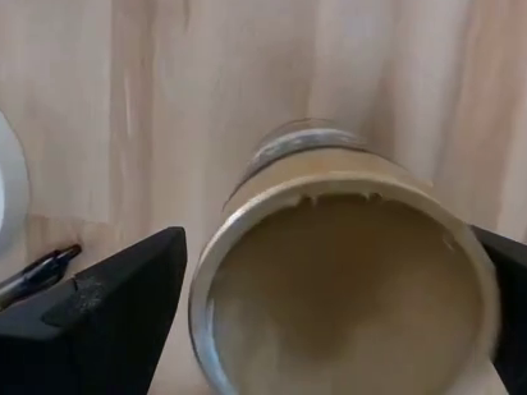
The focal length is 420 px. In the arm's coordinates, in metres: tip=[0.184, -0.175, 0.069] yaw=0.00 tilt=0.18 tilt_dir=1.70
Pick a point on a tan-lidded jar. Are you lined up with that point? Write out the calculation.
Tan-lidded jar: pixel (340, 269)
Spot straight below the gripper: (310, 240)
Gap right in the image ≈ 0.004 m
Gap up in the image ≈ 0.004 m
Image right, in the arm's axes = (cos(yaw), sin(yaw)) = (cos(0.00), sin(0.00)) = (1.000, 0.000)
Image up, in the arm's axes = (-sin(yaw), cos(yaw)) = (0.000, 1.000)
Move = gap right × image right + gap up × image up = 0.004 × (1.000, 0.000) + 0.004 × (0.000, 1.000) = (0.004, 0.004) m
Target = tip + move = (0.184, -0.175) + (0.004, 0.004) = (0.188, -0.171) m
Length of the move = √(0.004² + 0.004²) = 0.006 m
Lined up (within 0.02 m)? 0.006 < 0.02, so yes
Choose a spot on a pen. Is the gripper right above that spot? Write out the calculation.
Pen: pixel (13, 286)
Spot straight below the gripper: (310, 240)
Gap right in the image ≈ -0.136 m
Gap up in the image ≈ -0.052 m
Image right, in the arm's axes = (cos(yaw), sin(yaw)) = (cos(0.00), sin(0.00)) = (1.000, 0.000)
Image up, in the arm's axes = (-sin(yaw), cos(yaw)) = (0.000, 1.000)
Move = gap right × image right + gap up × image up = -0.136 × (1.000, 0.000) + (-0.052) × (0.000, 1.000) = (-0.136, -0.052) m
Target = tip + move = (0.184, -0.175) + (-0.136, -0.052) = (0.048, -0.227) m
Length of the move = √((-0.136)² + (-0.052)²) = 0.146 m
Lined up (within 0.02 m)? 0.146 ≥ 0.02, so no
